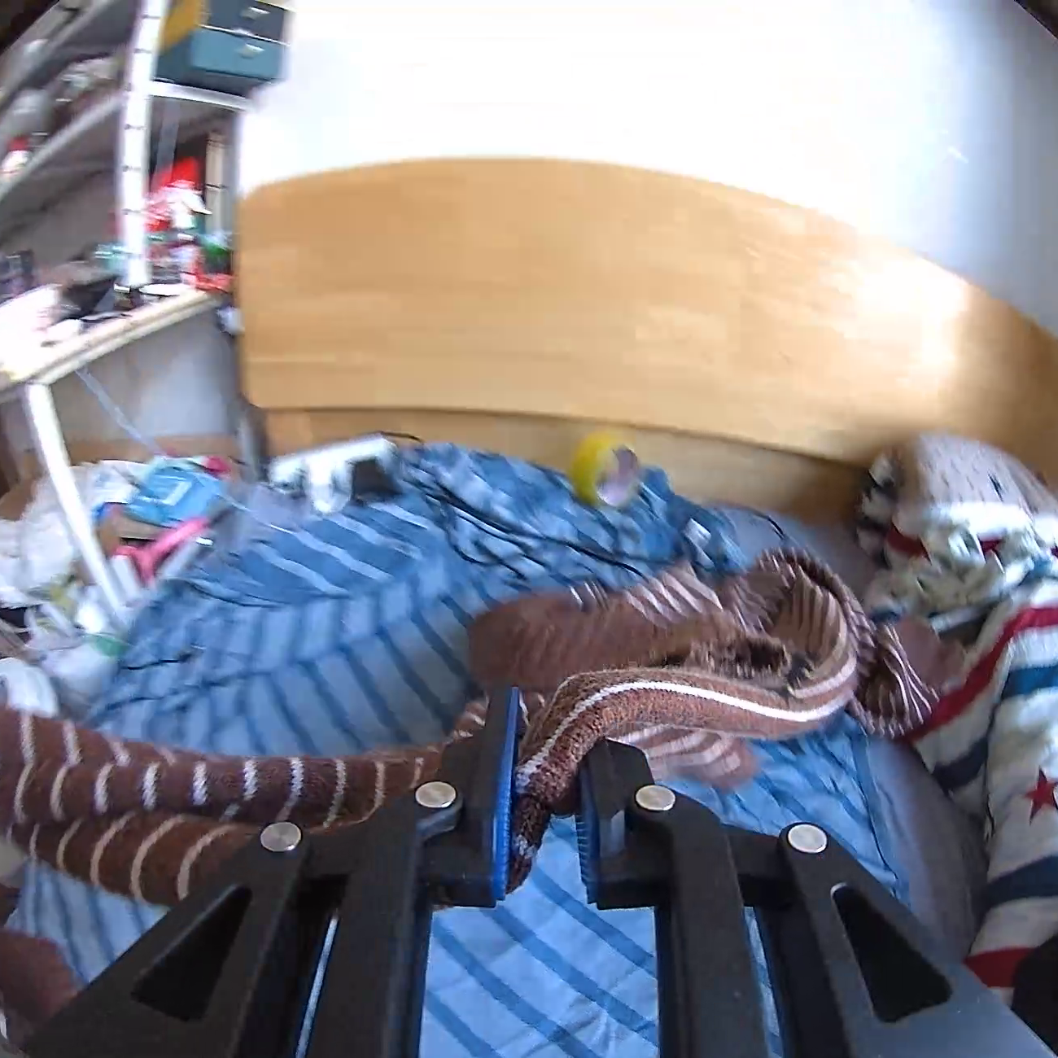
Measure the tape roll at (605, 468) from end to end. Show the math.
True span ≈ 9.3 cm
Edge pixels: (605, 432), (605, 505)
Apparent span = 505 − 432 = 73 px
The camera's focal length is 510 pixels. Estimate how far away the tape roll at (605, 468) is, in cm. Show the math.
Depth = focal length × true span ÷ apparent span = 510 × 9.3 ÷ 73 = 65.0 cm
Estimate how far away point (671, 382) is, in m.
0.59
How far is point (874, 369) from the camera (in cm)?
53.5
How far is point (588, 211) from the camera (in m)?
0.48
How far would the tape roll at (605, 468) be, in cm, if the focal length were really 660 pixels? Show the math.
Depth = focal length × true span ÷ apparent span = 660 × 9.3 ÷ 73 = 84.1 cm
